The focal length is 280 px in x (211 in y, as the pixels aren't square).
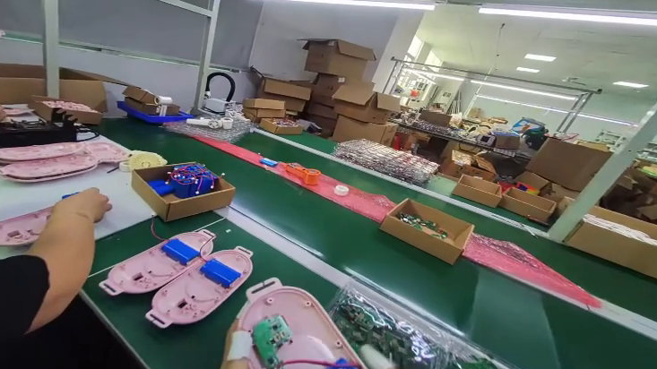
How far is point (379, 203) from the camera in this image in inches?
40.12

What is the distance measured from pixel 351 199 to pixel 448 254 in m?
0.35

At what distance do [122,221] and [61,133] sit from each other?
602 millimetres

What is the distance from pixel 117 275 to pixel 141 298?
6.7 centimetres

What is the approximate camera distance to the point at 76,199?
51.2cm

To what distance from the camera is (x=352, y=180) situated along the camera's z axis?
162.1cm

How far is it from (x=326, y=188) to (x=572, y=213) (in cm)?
90.5

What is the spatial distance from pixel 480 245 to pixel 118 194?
3.395 feet

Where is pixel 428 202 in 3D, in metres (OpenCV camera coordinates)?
(0.480, 0.098, 1.441)

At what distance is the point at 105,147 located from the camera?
2.994ft

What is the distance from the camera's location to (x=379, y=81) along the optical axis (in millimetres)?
3551

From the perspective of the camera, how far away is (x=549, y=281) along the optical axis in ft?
2.81

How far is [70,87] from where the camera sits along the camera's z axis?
1.25 m

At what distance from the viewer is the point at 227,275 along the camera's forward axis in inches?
22.40

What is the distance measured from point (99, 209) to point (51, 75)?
113.2 centimetres

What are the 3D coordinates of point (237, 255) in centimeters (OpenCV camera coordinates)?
(-18.5, 18.3, 61.7)

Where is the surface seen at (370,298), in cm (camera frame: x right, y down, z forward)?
(7.6, 26.6, 59.2)

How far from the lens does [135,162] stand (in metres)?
0.81
